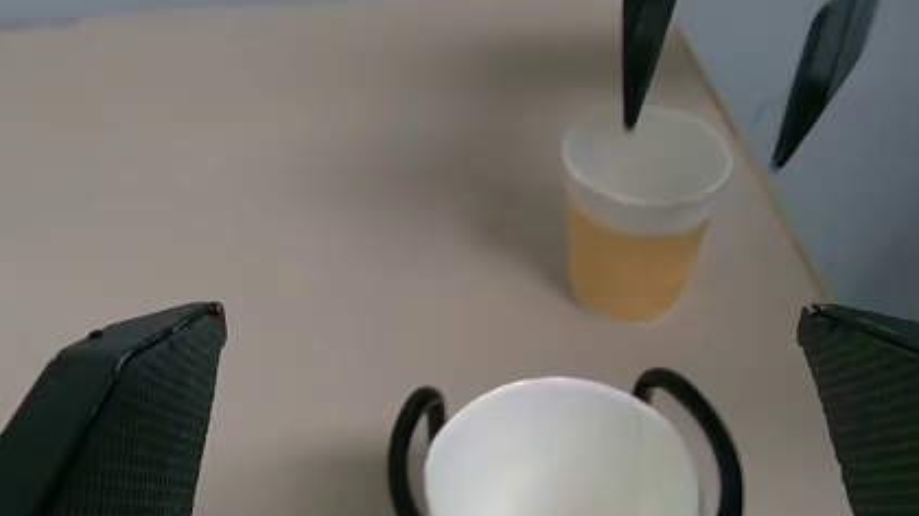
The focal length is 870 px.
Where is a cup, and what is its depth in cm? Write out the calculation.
Pixel: (648, 208)
Endpoints: (568, 217), (712, 209)
Apparent size = √((712 - 568)² + (217 - 209)²) = 144 px
Real size ≈ 6.0 cm
Distance from the camera = focal length × real size / apparent size = 870 × 6.0 / 144 = 36.2 cm
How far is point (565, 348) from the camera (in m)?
0.400
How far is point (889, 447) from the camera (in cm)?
8.5
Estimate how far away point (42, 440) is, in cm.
6.7
